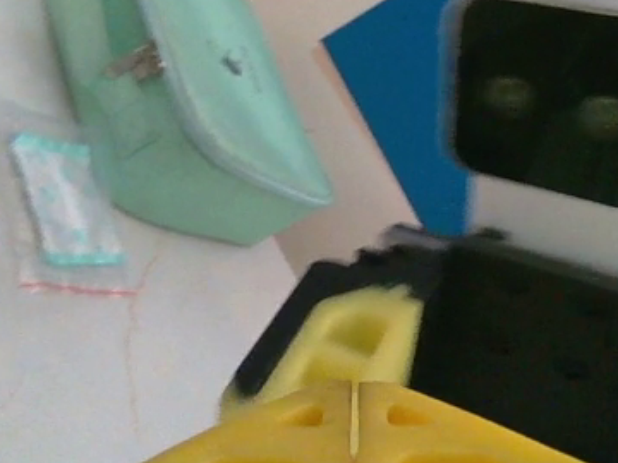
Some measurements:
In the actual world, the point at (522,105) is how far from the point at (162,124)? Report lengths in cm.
35.7 centimeters
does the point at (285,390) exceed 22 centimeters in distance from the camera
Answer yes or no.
no
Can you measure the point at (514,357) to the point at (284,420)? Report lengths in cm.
8.0 centimeters
